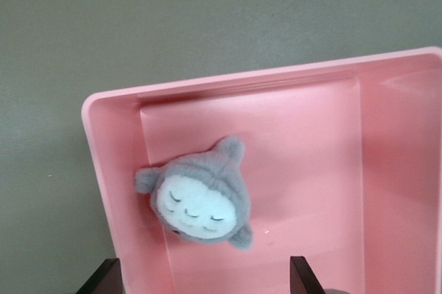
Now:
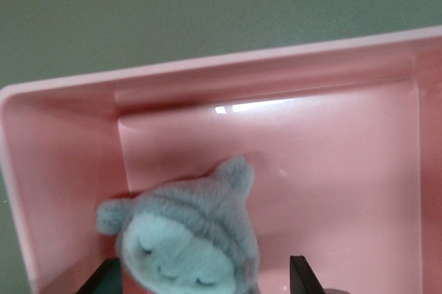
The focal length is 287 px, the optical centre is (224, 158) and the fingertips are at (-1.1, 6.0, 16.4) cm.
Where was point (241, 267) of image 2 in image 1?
[239, 208]
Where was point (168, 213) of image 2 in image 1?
[191, 174]
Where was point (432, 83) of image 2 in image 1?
[369, 81]
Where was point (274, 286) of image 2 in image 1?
[260, 229]
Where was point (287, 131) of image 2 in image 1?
[267, 116]
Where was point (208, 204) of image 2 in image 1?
[216, 168]
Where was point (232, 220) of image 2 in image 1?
[232, 178]
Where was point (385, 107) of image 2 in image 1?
[337, 97]
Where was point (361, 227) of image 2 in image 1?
[321, 182]
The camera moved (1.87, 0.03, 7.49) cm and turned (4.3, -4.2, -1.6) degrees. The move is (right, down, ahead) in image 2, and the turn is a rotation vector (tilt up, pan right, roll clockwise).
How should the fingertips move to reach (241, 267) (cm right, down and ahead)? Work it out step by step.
In image 1: (239, 208)
Lens distortion: small
Without the rotation = (239, 208) rotated by (-4.3, 4.2, 1.6) degrees = (259, 232)
Shift in y = 232 − 267 = -35 px
Pixels from centre = 232 − 158 = 74 px
Depth = (focal length × move down − pixels from centre × move ahead) / shift = (287 × 0.03 − 74 × 7.49) / (-35) = (8.61 − 554.26) / (-35) = -545.65 / (-35) = 15.6 cm
Right of the camera = (x − centre x) × depth / focal length = (241 − 224) × 15.6 / 287 = 0.9 cm
Down from the camera = (y − centre y) × depth / focal length = (267 − 158) × 15.6 / 287 = 5.9 cm
Offset = (right, down, depth) − fingertips = (0.9, 5.9, 15.6) − (-1.1, 6.0, 16.4) = (2.0, -0.1, -0.8) cm
Between the fingers? maybe
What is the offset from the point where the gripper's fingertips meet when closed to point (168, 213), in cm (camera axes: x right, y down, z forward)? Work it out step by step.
In image 1: (191, 174)
Lens distortion: small
Without the rotation = (191, 174) rotated by (-4.3, 4.2, 1.6) degrees = (211, 195)
Shift in x = 211 − 168 = 43 px
Pixels from centre = 211 − 224 = -13 px
Depth = (focal length × move right − pixels from centre × move ahead) / shift = (287 × 1.87 − (-13) × 7.49) / 43 = (536.69 − (-97.37)) / 43 = 634.06 / 43 = 14.7 cm
Right of the camera = (x − centre x) × depth / focal length = (168 − 224) × 14.7 / 287 = -2.9 cm
Down from the camera = (y − centre y) × depth / focal length = (213 − 158) × 14.7 / 287 = 2.8 cm
Offset = (right, down, depth) − fingertips = (-2.9, 2.8, 14.7) − (-1.1, 6.0, 16.4) = (-1.8, -3.2, -1.7) cm
Between the fingers? no
